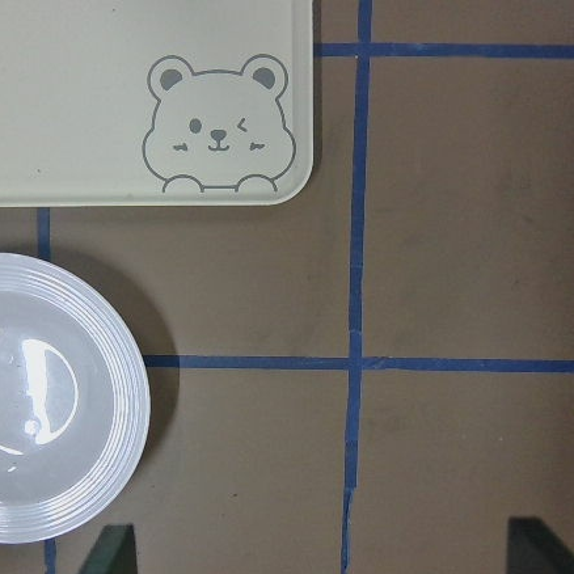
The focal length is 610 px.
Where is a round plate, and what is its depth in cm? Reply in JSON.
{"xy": [3, 399], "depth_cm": 48.3}
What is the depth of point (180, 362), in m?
0.484
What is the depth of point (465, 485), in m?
0.493
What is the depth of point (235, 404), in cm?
48.7
